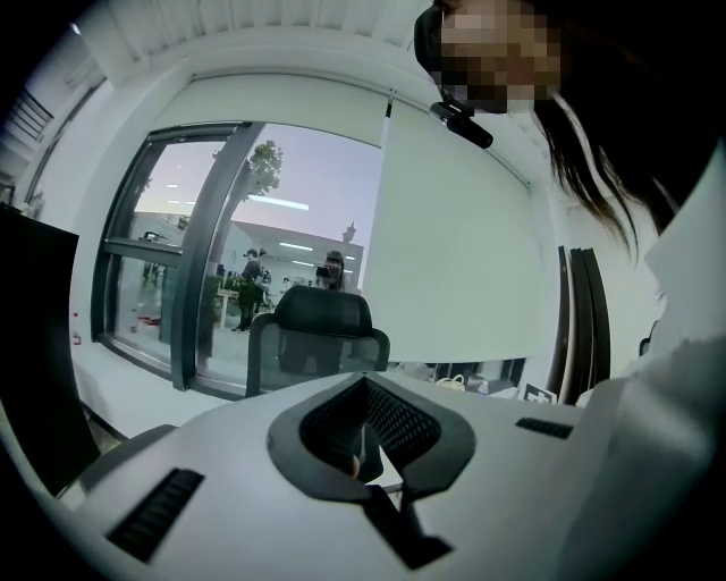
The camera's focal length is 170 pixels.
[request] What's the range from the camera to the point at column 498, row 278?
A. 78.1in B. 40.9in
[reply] B
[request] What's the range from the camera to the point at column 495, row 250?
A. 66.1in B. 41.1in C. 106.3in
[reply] B
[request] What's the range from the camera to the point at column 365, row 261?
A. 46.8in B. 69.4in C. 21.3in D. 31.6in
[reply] D
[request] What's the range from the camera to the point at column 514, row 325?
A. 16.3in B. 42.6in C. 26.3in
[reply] B
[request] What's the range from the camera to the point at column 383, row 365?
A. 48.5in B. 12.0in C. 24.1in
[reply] C
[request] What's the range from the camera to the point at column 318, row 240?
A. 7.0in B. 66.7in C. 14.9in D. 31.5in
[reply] D
